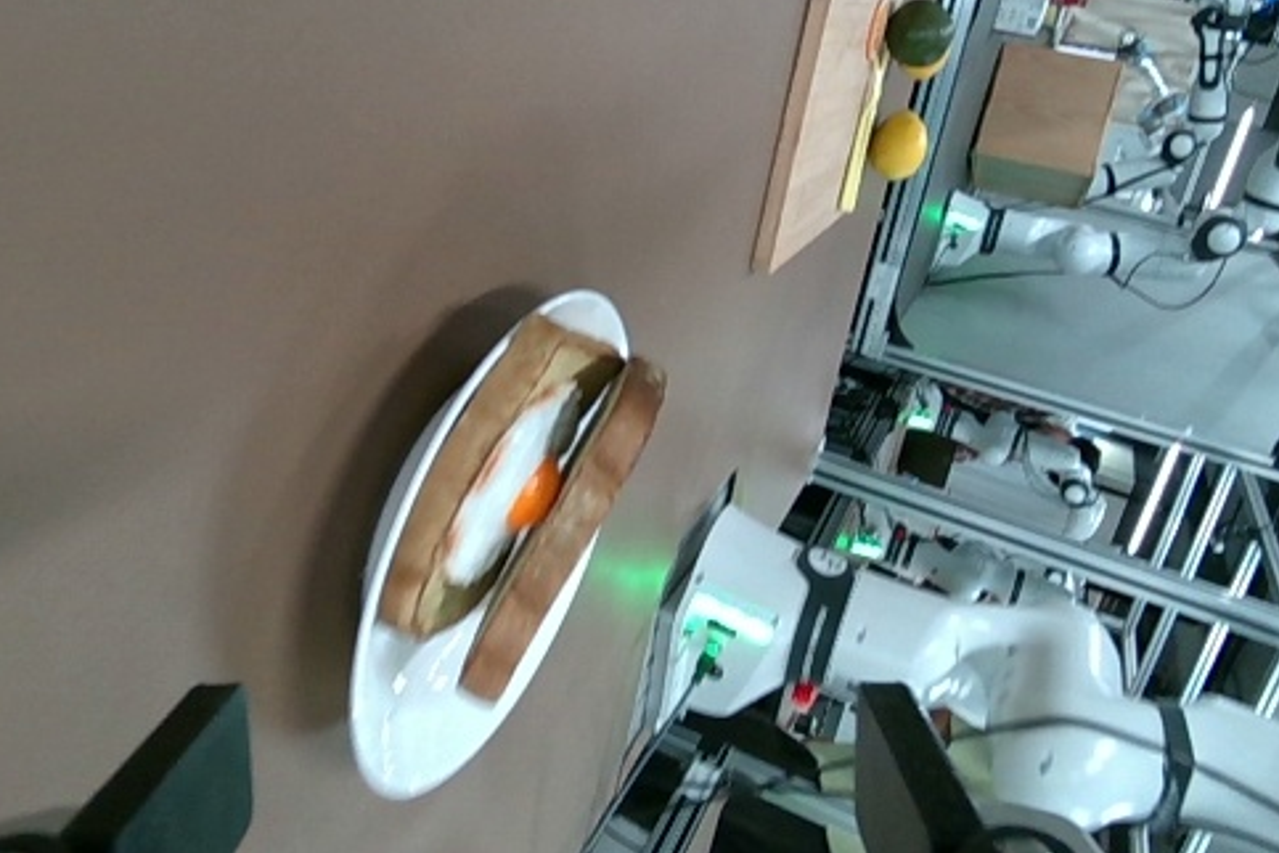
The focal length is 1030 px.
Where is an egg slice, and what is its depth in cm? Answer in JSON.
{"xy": [515, 491], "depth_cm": 39.1}
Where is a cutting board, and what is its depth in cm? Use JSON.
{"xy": [832, 64], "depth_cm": 85.5}
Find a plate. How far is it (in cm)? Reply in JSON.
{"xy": [419, 729], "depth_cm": 42.3}
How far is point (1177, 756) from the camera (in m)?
0.839
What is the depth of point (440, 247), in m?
0.381
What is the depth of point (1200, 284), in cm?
254.4
